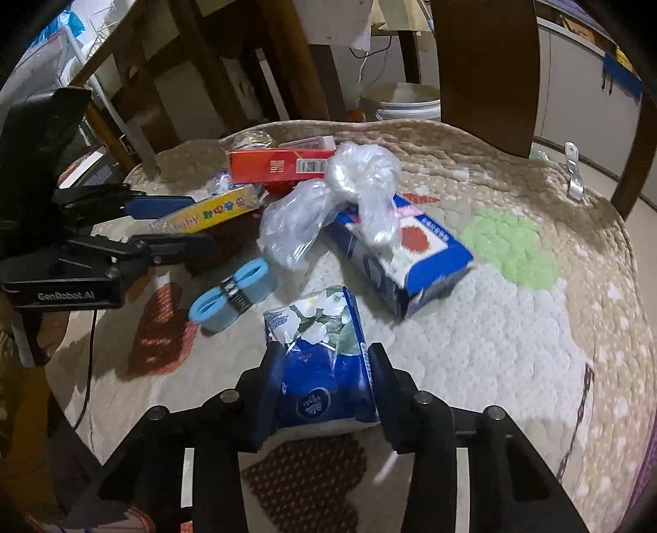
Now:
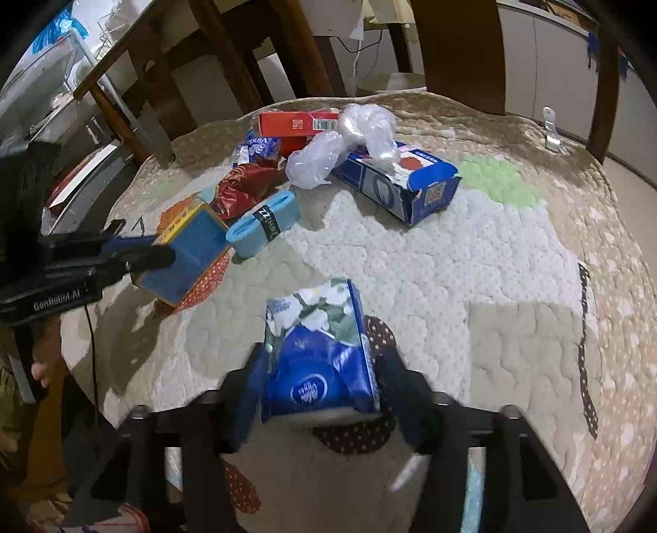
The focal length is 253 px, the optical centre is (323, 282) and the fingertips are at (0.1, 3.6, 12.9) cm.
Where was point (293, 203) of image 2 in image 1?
[266, 275]
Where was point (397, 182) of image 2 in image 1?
[392, 275]
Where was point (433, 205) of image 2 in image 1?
[435, 295]
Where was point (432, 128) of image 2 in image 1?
[443, 167]
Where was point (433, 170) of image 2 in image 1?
[440, 261]
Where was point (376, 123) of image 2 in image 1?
[375, 172]
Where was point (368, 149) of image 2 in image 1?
[360, 215]
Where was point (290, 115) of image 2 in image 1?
[269, 153]
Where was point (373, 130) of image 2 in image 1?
[369, 185]
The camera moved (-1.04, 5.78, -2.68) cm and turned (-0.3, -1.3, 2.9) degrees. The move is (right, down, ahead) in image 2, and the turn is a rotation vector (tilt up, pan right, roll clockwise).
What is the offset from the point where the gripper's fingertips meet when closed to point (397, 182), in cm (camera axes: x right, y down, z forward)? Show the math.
Match in image 1: (392, 275)
Lens distortion: too large to triangulate
Depth by eye: about 14.6 cm
Right of the camera: about 4.7 cm
Down from the camera: about -6.3 cm
From the fingertips = (right, down, depth) - fingertips = (4.7, -6.3, 14.6) - (0.1, 3.6, 12.9) = (4.6, -9.9, 1.7) cm
Is that point where the fingertips would close? no
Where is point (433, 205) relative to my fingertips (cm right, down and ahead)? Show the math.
Match in image 1: (435, 295)
Lens distortion: too large to triangulate
Depth by eye: about 15.9 cm
Right of the camera: about 7.8 cm
Down from the camera: about -5.4 cm
From the fingertips = (right, down, depth) - fingertips = (7.8, -5.4, 15.9) - (0.1, 3.6, 12.9) = (7.7, -9.0, 3.0) cm
Is that point where the fingertips would close? no
